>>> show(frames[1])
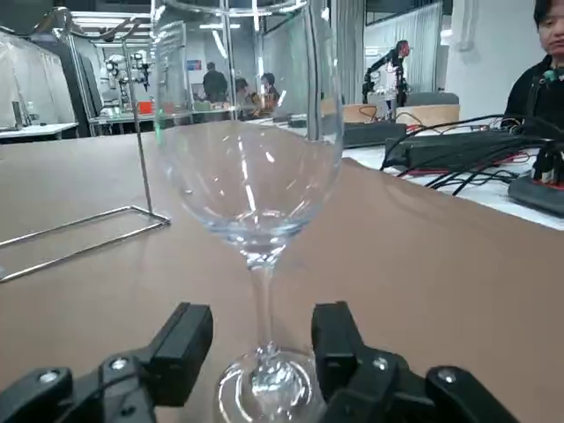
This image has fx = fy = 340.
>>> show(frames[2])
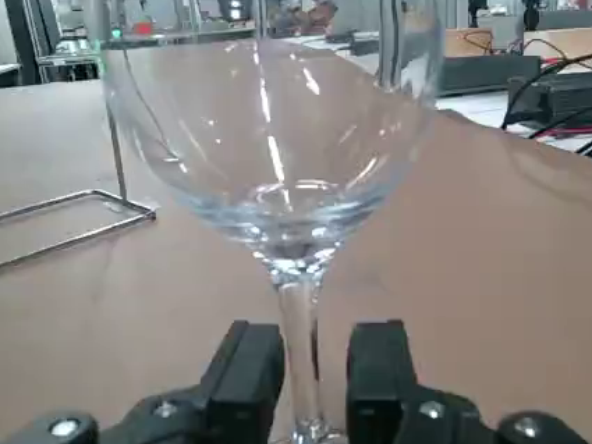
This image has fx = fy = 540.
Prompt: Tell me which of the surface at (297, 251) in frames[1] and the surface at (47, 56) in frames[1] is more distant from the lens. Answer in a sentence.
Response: That would be the surface at (47, 56) in frames[1].

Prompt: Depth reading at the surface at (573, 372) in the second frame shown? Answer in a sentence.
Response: The camera is 0.221 meters from the surface at (573, 372) in the second frame shown.

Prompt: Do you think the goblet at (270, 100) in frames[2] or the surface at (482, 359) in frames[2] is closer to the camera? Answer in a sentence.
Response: That's the goblet at (270, 100) in frames[2].

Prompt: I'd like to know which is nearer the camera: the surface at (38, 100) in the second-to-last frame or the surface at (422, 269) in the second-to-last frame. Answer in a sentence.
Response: The nearer one is the surface at (422, 269) in the second-to-last frame.

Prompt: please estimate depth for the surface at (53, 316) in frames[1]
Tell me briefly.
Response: Approximately 0.274 meters.

